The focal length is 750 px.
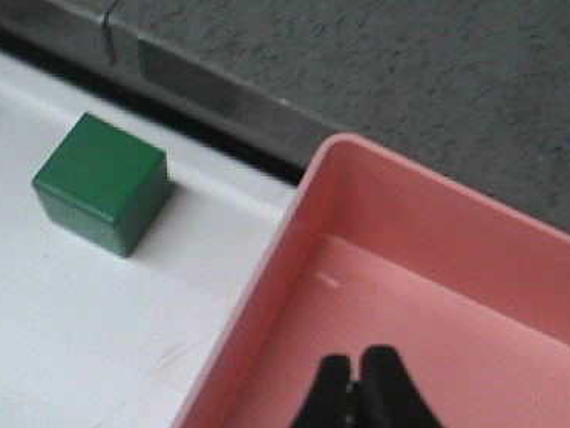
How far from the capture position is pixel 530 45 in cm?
40.7

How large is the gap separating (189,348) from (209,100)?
0.135m

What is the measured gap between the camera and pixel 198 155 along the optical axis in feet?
1.521

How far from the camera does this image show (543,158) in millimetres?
378

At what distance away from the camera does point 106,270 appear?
0.433 m

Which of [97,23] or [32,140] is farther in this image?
[32,140]

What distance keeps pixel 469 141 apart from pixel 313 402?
0.302m

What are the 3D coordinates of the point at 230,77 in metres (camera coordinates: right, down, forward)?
(-0.027, -0.068, 0.378)

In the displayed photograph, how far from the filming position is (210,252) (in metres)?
0.441

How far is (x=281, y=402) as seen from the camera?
1.325 feet

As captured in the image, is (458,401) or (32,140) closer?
(458,401)

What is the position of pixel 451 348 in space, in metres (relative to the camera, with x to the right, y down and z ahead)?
(0.095, 0.077, 0.426)

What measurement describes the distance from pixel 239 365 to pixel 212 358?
0.063 metres

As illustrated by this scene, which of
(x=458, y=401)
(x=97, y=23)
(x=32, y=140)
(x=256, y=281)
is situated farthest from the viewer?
(x=32, y=140)

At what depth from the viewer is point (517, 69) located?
39.9 centimetres

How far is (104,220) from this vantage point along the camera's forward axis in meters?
0.394

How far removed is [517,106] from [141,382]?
24.7 centimetres

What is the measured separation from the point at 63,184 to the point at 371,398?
0.328 m

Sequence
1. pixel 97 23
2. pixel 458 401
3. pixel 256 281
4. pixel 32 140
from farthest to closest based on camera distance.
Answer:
pixel 32 140
pixel 458 401
pixel 97 23
pixel 256 281

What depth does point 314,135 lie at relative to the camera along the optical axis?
38.7 centimetres

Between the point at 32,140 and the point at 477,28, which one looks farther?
the point at 32,140

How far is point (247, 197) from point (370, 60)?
117mm

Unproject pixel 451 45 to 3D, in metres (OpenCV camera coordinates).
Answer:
(0.090, -0.091, 0.401)
